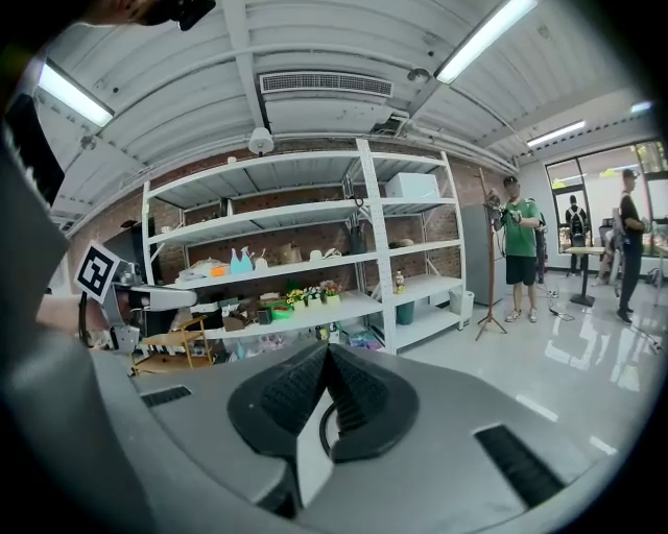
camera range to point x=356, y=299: 1.45 metres
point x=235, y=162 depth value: 1.01 metres
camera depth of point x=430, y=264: 1.87 metres
